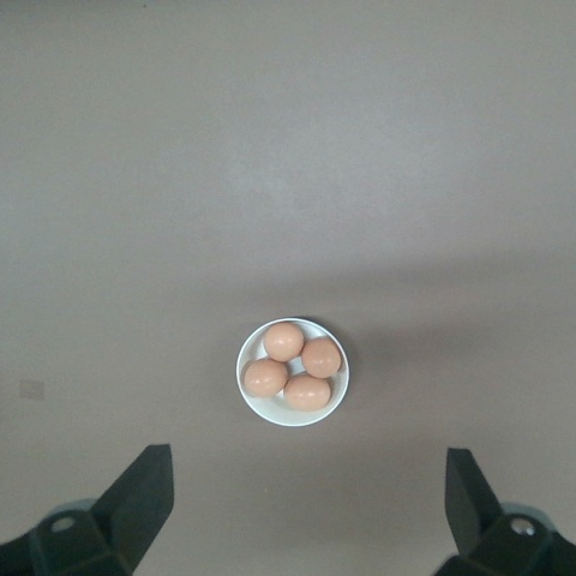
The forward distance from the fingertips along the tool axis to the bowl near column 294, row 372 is 0.35 metres.
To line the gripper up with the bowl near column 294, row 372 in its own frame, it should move 0.04 metres left and 0.07 metres down.
